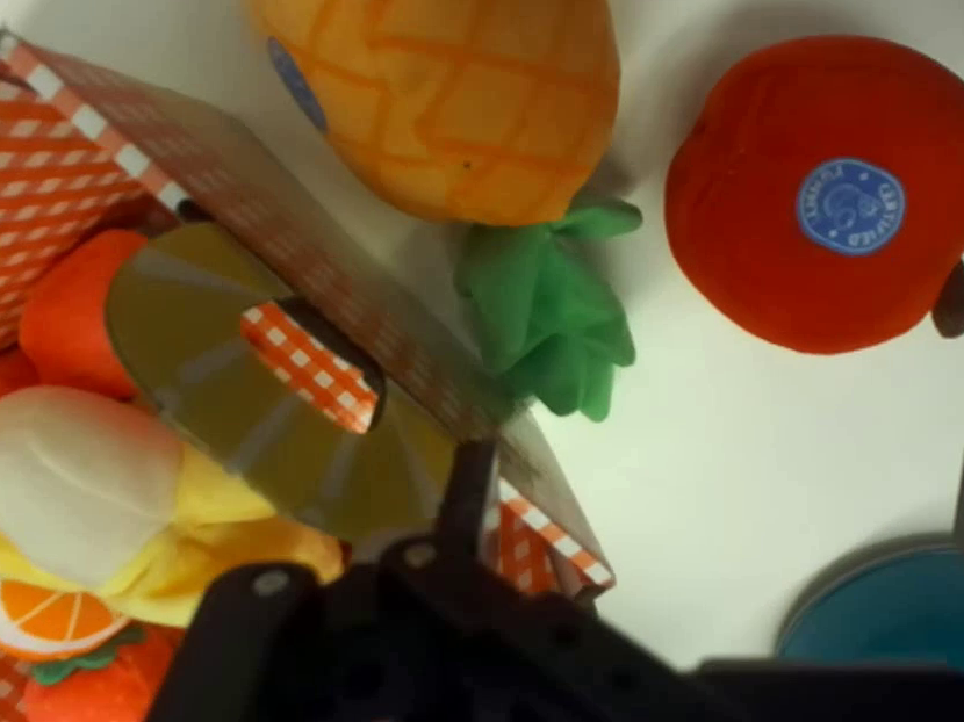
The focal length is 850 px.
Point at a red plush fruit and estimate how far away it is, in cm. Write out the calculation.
Position in the image: (833, 195)
Opposite edges: (761, 336), (906, 48)
Span in pixels = √((906 − 761)² + (336 − 48)²) = 322 px
Actual span ≈ 7.5 cm
Depth = focal length × actual span / span in pixels = 850 × 7.5 / 322 = 19.8 cm
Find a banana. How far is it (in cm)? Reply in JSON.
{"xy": [74, 486], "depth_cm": 23.3}
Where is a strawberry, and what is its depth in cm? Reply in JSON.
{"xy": [98, 697], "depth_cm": 30.5}
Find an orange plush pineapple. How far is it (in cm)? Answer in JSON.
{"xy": [451, 70], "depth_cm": 18.1}
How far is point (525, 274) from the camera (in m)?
0.227
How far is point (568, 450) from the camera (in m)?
0.305
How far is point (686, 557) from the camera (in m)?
0.322
